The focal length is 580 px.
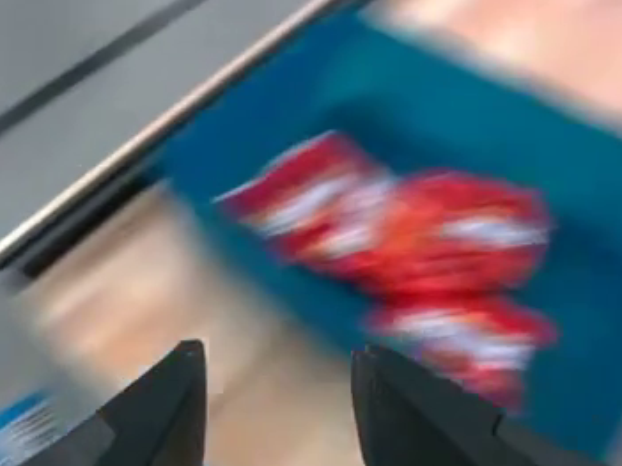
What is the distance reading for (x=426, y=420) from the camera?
7.5cm

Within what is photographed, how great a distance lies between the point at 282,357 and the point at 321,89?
0.639 ft

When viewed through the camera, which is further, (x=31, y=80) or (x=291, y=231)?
(x=31, y=80)

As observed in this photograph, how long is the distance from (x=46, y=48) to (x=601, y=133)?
5.865 ft

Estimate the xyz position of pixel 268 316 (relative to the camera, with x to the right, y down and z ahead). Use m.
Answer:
(-0.025, 0.047, 0.325)

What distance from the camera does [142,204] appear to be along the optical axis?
0.364 meters

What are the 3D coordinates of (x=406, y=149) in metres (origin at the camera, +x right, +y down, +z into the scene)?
(0.061, -0.055, 0.398)

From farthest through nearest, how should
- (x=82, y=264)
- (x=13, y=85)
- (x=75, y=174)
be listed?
(x=13, y=85)
(x=75, y=174)
(x=82, y=264)

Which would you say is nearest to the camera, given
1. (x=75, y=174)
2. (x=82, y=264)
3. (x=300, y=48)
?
(x=82, y=264)

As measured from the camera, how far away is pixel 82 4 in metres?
1.871

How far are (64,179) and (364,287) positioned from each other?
128.6 centimetres

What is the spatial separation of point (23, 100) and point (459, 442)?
1790 millimetres

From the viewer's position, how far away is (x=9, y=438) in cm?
25.4

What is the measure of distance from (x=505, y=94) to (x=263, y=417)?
0.768 ft

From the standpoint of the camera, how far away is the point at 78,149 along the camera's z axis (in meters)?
1.486

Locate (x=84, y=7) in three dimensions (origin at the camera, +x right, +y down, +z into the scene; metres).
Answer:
(-0.759, -0.753, 1.864)

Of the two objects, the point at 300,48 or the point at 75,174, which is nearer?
the point at 300,48

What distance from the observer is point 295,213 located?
1.141 feet

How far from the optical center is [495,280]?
1.091 feet

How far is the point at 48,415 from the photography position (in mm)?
266

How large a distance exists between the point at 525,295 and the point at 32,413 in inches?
10.78

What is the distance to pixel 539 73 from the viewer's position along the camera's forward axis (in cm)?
45.0

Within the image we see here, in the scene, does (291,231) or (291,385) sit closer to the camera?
(291,385)
